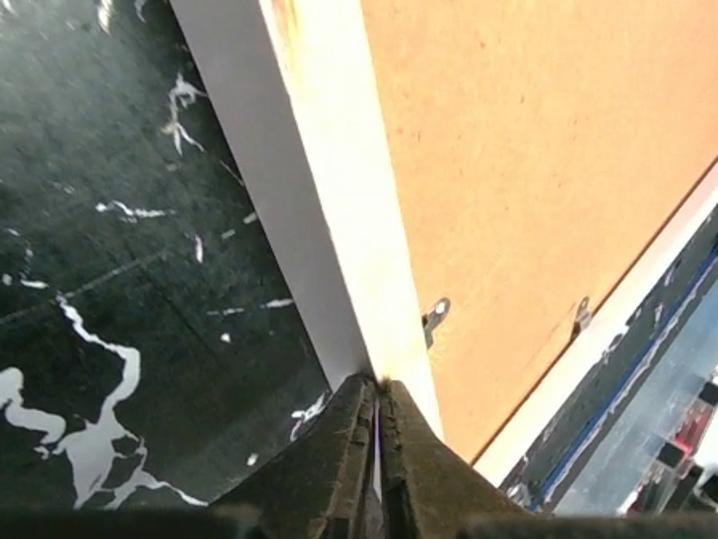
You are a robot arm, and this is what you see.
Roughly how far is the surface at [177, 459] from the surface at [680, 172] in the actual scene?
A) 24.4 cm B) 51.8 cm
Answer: A
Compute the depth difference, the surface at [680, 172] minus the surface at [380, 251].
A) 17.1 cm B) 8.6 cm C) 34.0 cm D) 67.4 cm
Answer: A
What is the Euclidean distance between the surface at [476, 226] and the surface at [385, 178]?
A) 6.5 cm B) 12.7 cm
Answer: A
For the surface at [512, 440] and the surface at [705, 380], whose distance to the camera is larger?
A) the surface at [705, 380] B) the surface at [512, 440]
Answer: A
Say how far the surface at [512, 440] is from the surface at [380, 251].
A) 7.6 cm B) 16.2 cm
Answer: B
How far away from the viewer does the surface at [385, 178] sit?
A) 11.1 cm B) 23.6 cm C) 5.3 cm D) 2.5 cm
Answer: A
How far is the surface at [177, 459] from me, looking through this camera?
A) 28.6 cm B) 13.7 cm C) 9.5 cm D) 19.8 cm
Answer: B
